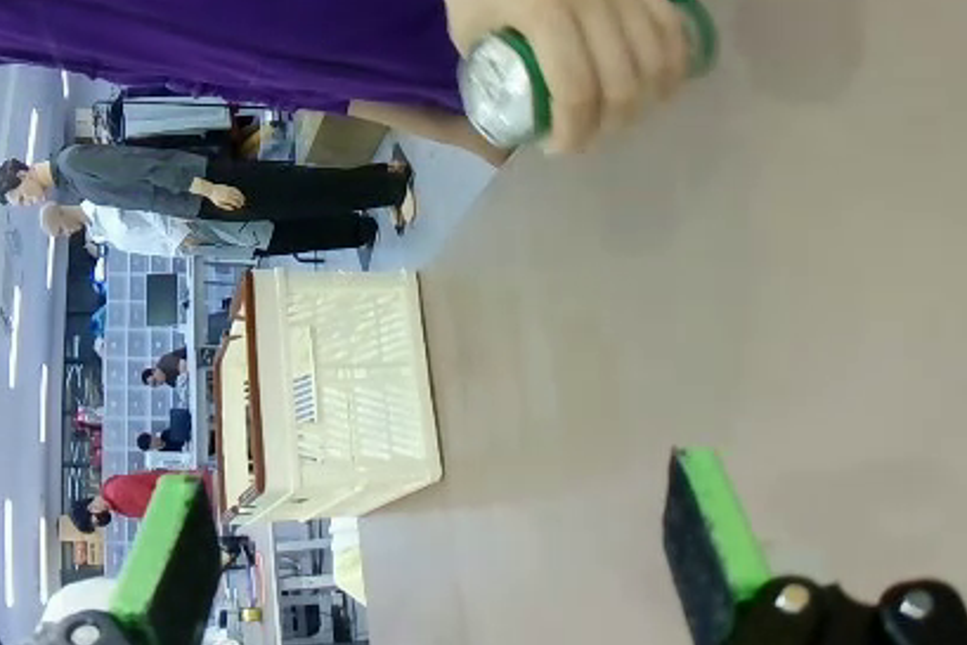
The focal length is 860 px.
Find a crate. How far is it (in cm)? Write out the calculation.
Location: (339, 386)
Edge pixels: (247, 397), (429, 390)
Size in pixels = √((429 − 247)² + (397 − 390)²) = 182 px
Real size ≈ 19.2 cm
Depth = focal length × real size / size in pixels = 860 × 19.2 / 182 = 90.7 cm
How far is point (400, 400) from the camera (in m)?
0.87
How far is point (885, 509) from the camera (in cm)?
34.3
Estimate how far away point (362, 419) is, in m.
0.85
